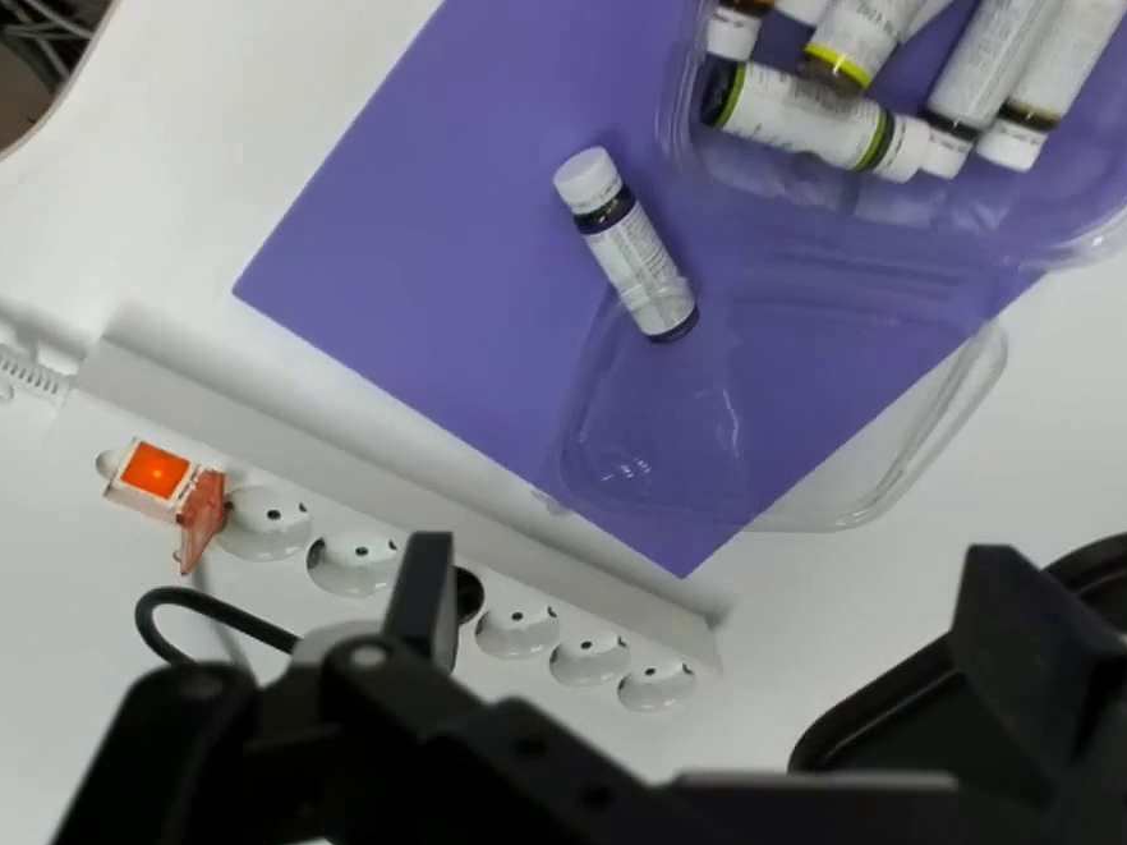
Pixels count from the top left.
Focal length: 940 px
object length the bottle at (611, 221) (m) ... 0.082
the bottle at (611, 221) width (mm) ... 24
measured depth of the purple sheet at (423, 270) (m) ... 0.365
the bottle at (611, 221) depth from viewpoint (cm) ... 34.1
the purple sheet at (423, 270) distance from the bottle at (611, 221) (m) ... 0.076
